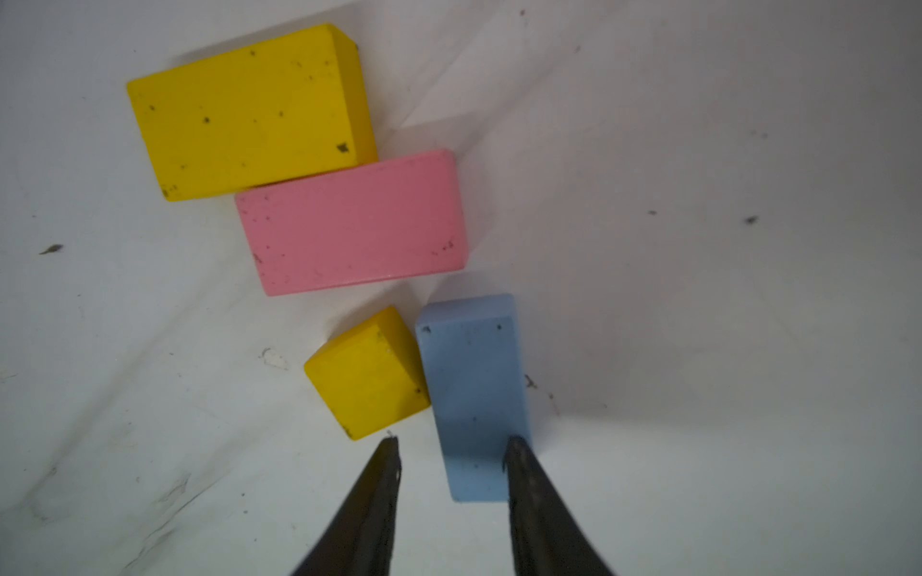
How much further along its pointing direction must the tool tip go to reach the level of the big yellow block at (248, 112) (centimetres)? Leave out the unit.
2.9
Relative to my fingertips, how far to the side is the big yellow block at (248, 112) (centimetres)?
left by 5.2
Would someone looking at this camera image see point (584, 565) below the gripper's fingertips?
yes
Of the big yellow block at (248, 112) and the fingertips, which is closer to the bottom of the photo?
the fingertips
